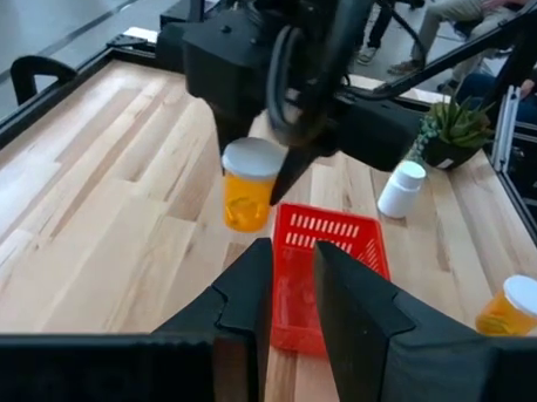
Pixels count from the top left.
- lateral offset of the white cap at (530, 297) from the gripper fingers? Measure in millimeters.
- right 241 mm
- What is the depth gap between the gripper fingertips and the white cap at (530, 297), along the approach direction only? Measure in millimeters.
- 205 mm
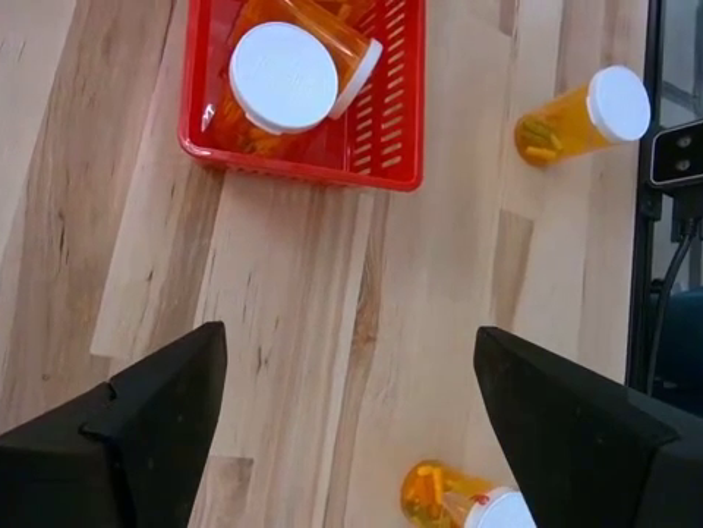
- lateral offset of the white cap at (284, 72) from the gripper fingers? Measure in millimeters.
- left 23 mm
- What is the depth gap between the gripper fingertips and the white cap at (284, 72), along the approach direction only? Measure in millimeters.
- 112 mm
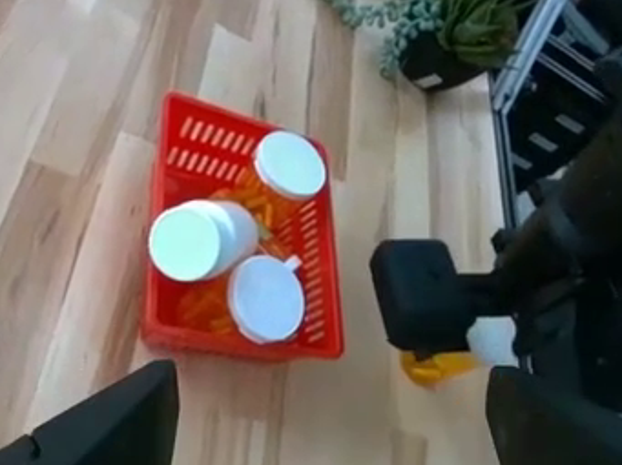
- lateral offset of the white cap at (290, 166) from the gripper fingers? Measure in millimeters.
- left 10 mm
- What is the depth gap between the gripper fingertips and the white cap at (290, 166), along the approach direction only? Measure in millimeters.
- 262 mm
